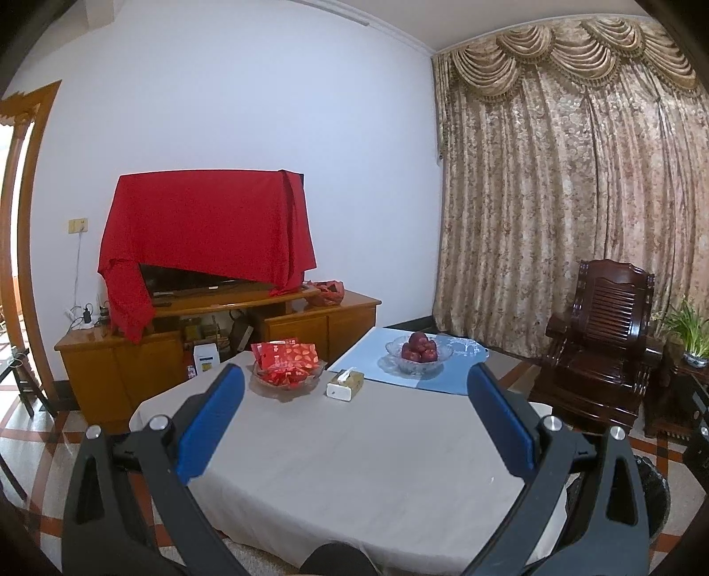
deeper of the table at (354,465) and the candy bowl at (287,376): The candy bowl.
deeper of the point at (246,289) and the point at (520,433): The point at (246,289).
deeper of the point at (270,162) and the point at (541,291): The point at (541,291).
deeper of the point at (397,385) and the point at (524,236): The point at (524,236).
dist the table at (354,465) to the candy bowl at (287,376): 0.3m.
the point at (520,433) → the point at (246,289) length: 1.6m.
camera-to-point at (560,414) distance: 1.2m.
